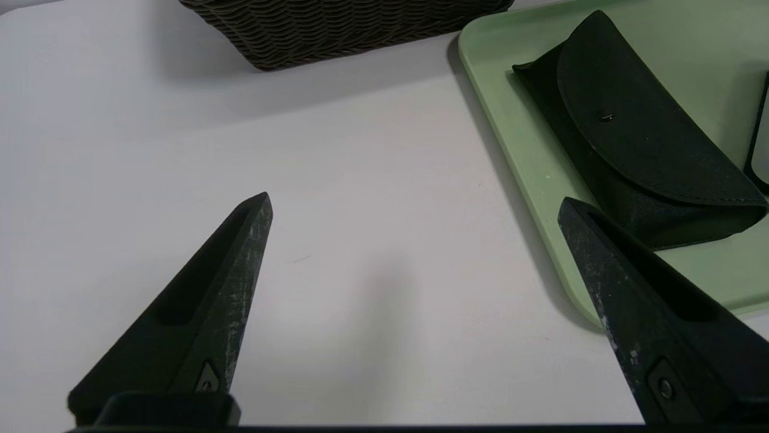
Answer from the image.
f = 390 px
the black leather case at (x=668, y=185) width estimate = 71 millimeters.
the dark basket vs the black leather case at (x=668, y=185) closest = The black leather case.
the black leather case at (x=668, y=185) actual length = 163 millimeters.
